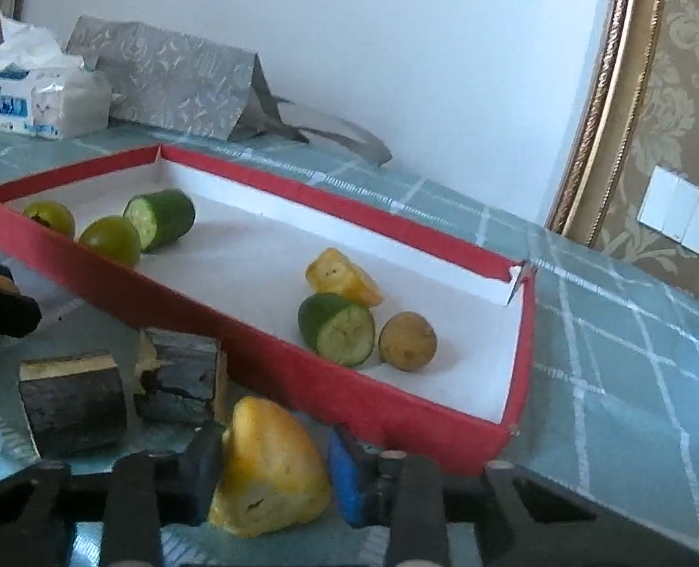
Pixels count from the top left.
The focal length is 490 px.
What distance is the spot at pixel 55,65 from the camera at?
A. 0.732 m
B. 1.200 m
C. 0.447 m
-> C
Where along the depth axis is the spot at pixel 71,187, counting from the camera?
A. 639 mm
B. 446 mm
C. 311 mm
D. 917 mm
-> C
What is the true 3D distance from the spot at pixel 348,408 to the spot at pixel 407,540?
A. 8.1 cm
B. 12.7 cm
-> B
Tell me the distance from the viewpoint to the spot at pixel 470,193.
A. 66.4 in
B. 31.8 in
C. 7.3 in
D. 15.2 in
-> B
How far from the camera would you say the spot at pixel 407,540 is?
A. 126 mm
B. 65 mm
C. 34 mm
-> B
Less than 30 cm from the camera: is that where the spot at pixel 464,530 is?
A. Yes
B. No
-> A
